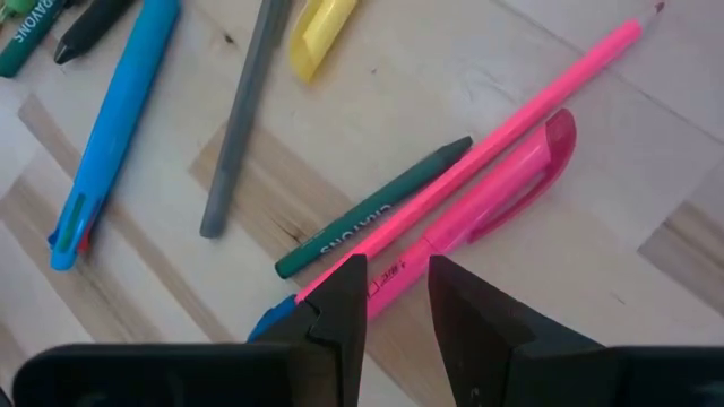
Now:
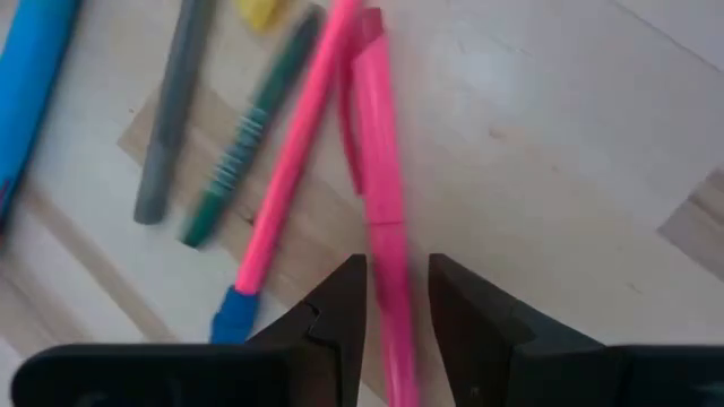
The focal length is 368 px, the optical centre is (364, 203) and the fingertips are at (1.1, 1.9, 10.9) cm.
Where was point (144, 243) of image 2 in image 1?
[207, 255]
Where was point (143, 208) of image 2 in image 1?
[207, 224]
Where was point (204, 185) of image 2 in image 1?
[260, 209]
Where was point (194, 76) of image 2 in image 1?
[252, 117]
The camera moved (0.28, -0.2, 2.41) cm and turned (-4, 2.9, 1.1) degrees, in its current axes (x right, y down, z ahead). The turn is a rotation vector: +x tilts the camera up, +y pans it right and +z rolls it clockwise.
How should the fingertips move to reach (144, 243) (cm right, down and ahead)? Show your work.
Same point in image 1: (207, 255)
Lens distortion: small
With the camera's turn undone = (207, 255) rotated by (4, -2.9, -1.1) degrees = (187, 233)
Parallax in x = 187 - 144 = 43 px
Pixels from centre = 187 - 364 = -177 px
Depth = (focal length * move right - pixels from centre * move ahead) / parallax = (368 * 0.28 - (-177) * 2.41) / 43 = (103.04 - (-426.57)) / 43 = 529.61 / 43 = 12.3 cm
Right of the camera = (x - centre x) * depth / focal length = (144 - 364) * 12.3 / 368 = -7.4 cm
Down from the camera = (y - centre y) * depth / focal length = (243 - 203) * 12.3 / 368 = 1.3 cm
Offset = (right, down, depth) - fingertips = (-7.4, 1.3, 12.3) - (1.1, 1.9, 10.9) = (-8.5, -0.6, 1.4) cm
Would closing now pinch that exact spot? no
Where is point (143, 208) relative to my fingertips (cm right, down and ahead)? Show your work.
Same point in image 1: (207, 224)
Lens distortion: small
With the camera's turn undone = (207, 224) rotated by (4, -2.9, -1.1) degrees = (185, 202)
Parallax in x = 185 - 143 = 42 px
Pixels from centre = 185 - 364 = -179 px
Depth = (focal length * move right - pixels from centre * move ahead) / parallax = (368 * 0.28 - (-179) * 2.41) / 42 = (103.04 - (-431.39)) / 42 = 534.43 / 42 = 12.7 cm
Right of the camera = (x - centre x) * depth / focal length = (143 - 364) * 12.7 / 368 = -7.6 cm
Down from the camera = (y - centre y) * depth / focal length = (208 - 203) * 12.7 / 368 = 0.2 cm
Offset = (right, down, depth) - fingertips = (-7.6, 0.2, 12.7) - (1.1, 1.9, 10.9) = (-8.7, -1.7, 1.8) cm
Would closing now pinch that exact spot? no
